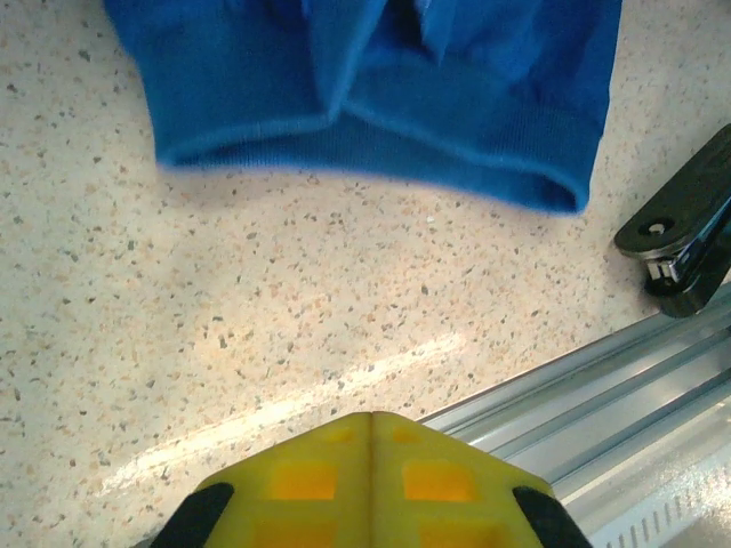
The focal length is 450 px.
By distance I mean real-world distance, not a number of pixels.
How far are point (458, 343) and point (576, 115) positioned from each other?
12.7cm

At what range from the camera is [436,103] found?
193mm

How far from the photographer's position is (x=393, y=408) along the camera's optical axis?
0.219 metres

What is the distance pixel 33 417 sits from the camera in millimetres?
164

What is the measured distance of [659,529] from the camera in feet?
0.967

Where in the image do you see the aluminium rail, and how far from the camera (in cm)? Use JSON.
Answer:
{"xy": [595, 401], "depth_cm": 27.1}

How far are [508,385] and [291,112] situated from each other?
0.600ft

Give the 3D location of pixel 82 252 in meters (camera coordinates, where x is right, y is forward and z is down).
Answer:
(-0.108, 0.169, -0.008)

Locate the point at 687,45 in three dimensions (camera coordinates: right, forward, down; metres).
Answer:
(0.220, 0.301, -0.156)

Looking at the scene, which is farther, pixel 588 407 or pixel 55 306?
pixel 588 407

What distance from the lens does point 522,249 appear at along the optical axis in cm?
24.8

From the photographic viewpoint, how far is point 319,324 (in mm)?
204

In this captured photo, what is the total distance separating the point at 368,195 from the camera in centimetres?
21.3

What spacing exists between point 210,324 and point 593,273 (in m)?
0.221

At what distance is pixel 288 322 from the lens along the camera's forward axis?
0.653 feet

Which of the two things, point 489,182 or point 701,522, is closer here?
point 489,182

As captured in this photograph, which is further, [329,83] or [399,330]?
[399,330]

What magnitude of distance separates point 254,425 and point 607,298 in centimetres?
22.0
